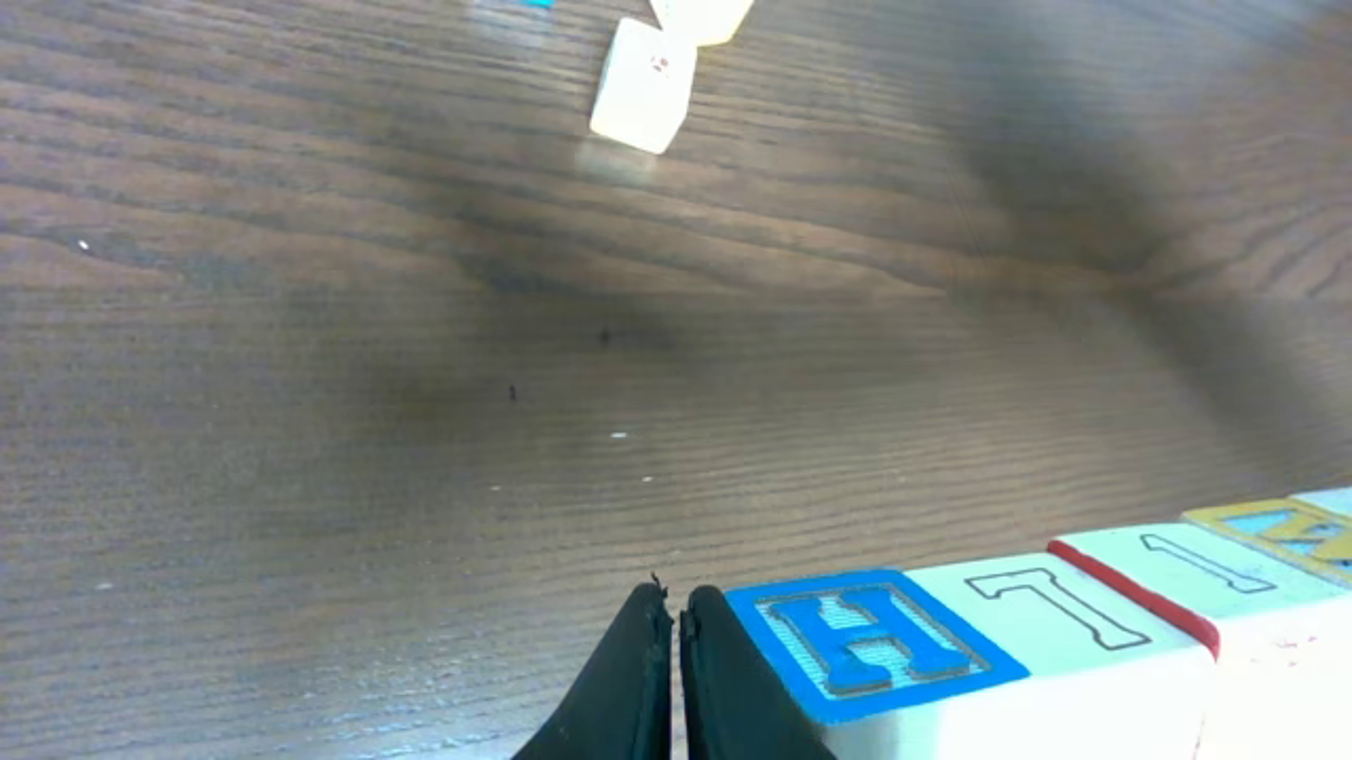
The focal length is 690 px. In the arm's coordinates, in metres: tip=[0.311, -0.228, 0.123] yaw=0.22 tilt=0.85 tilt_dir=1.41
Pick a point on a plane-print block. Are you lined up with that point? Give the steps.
Plane-print block: pixel (1255, 630)
Going straight down, the gripper lands at: (506, 609)
Offset right in the image ≈ 0.079 m
Offset up in the image ≈ 0.000 m
Image right, in the arm's axes = (cos(yaw), sin(yaw)) = (cos(0.22), sin(0.22)) = (0.976, 0.218)
Image up, in the arm's axes = (-sin(yaw), cos(yaw)) = (-0.218, 0.976)
Move = offset right × image right + offset up × image up = 0.079 × (0.976, 0.218) + 0.000 × (-0.218, 0.976) = (0.077, 0.017) m
Target = tip + move = (0.311, -0.228) + (0.077, 0.017) = (0.388, -0.211) m
Distance to move = √(0.077² + 0.017²) = 0.079 m
Lined up (within 0.02 m)? 0.079 ≥ 0.02, so no
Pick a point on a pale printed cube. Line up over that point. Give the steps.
Pale printed cube: pixel (641, 108)
Going straight down, the gripper lands at: (506, 609)
Offset right in the image ≈ 0.027 m
Offset up in the image ≈ 0.170 m
Image right, in the arm's axes = (cos(yaw), sin(yaw)) = (cos(0.22), sin(0.22)) = (0.976, 0.218)
Image up, in the arm's axes = (-sin(yaw), cos(yaw)) = (-0.218, 0.976)
Move = offset right × image right + offset up × image up = 0.027 × (0.976, 0.218) + 0.170 × (-0.218, 0.976) = (-0.011, 0.172) m
Target = tip + move = (0.311, -0.228) + (-0.011, 0.172) = (0.300, -0.056) m
Distance to move = √((-0.011)² + 0.172²) = 0.172 m
Lined up before the move (within 0.02 m)? 0.172 ≥ 0.02, so no
